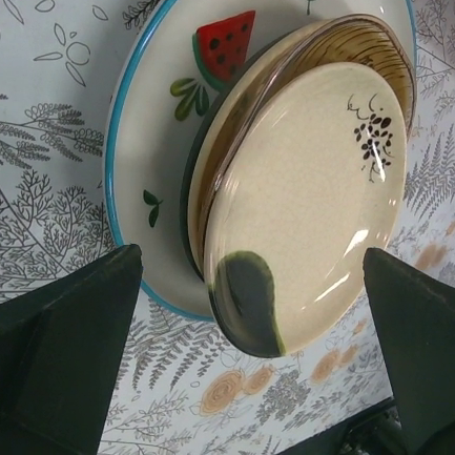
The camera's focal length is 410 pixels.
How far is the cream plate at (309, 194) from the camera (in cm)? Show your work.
Physical size ≈ 14.4 cm
Edge pixels: (234, 343), (378, 74)
Apparent size = √((378 - 234)² + (343 - 74)²) = 305 px
Distance = focal length × physical size / apparent size = 410 × 14.4 / 305 = 19.4 cm
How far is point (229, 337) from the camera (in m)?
0.180
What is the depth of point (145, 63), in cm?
14.9
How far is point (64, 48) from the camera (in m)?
0.142
